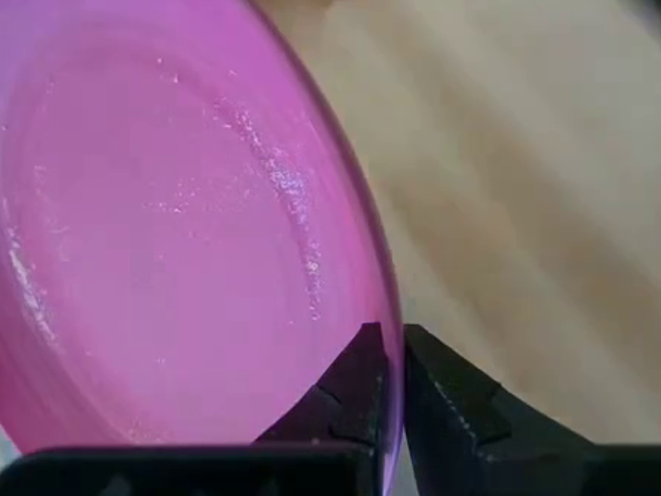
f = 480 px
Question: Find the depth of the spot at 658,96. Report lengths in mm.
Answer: Approximately 195 millimeters.

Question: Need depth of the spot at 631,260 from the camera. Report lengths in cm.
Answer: Approximately 19.7 centimeters.

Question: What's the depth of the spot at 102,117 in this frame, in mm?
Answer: Approximately 146 millimeters.

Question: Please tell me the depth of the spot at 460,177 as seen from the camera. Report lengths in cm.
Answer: Approximately 23.2 centimeters.

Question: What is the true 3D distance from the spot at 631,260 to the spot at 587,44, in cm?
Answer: Approximately 9.6 centimeters.

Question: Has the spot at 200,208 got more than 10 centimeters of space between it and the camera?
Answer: Yep.

